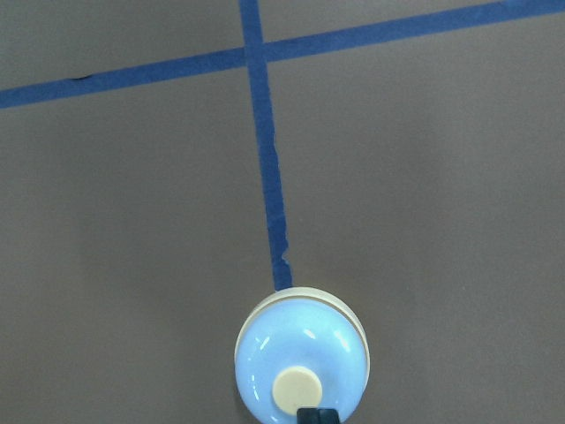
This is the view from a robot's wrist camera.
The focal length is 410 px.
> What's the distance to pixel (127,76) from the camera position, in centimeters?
21.6 centimeters
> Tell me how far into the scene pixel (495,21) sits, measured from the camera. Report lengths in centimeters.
19.4 centimeters
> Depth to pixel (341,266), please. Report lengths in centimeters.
20.5 centimeters
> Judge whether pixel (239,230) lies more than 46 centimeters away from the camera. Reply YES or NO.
NO
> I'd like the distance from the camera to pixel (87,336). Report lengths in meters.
0.220 meters
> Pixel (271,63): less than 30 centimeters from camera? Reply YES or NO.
YES
